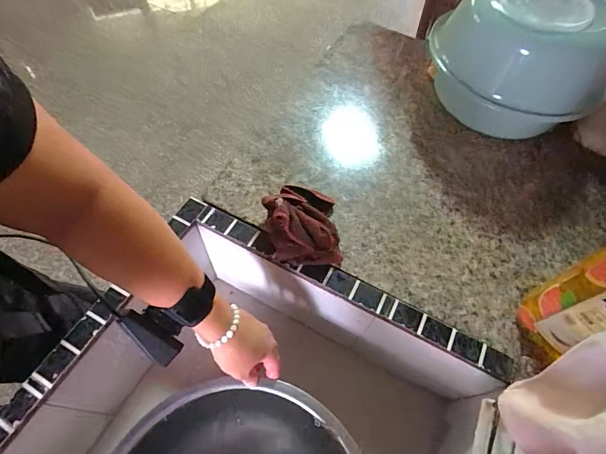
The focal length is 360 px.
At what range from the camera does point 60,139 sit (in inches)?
10.67

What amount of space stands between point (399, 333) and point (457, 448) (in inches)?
7.69

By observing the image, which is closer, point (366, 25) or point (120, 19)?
point (366, 25)

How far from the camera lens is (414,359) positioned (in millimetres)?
535

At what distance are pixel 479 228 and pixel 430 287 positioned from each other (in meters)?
0.137

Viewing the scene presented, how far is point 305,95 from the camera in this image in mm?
709

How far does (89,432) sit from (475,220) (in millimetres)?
668

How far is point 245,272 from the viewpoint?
624 mm

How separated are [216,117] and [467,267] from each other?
4.879 ft

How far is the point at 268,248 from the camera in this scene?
1.692ft

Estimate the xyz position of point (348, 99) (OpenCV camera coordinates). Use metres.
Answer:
(0.087, -0.244, 0.690)

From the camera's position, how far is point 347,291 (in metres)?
0.498

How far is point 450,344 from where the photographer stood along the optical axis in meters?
0.465

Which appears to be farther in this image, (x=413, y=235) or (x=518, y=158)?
(x=518, y=158)

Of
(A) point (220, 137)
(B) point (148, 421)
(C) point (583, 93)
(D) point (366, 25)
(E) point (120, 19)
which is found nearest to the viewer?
(B) point (148, 421)

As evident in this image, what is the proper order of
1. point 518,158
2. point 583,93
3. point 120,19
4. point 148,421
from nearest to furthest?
1. point 148,421
2. point 583,93
3. point 518,158
4. point 120,19

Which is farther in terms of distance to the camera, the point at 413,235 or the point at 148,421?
the point at 413,235

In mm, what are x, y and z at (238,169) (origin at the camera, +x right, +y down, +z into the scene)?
(-108, -95, 600)

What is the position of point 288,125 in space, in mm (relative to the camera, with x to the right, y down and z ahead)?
(-26, -184, 653)

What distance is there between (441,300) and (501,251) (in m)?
0.134

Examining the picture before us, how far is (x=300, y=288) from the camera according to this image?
0.541 m

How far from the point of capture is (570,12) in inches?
20.95

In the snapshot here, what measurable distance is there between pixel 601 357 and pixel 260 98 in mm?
1690
